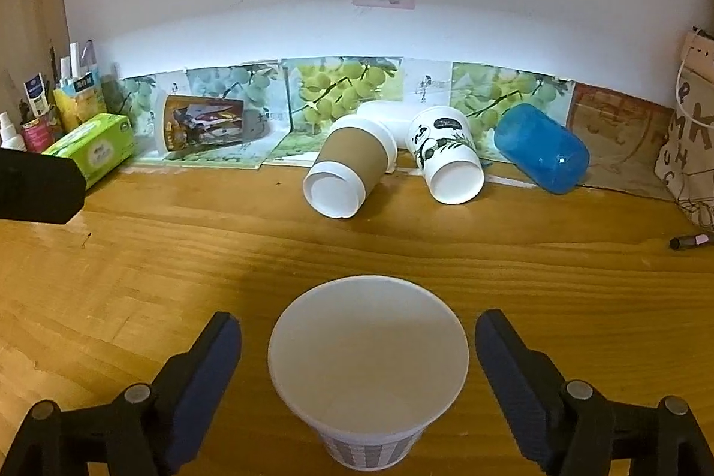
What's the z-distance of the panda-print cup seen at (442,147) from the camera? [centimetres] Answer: about 32.4 cm
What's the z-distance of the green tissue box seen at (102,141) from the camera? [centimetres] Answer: about 39.0 cm
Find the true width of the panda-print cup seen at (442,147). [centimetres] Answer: about 5.7 cm
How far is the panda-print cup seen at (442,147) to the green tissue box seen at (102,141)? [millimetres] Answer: about 415 mm
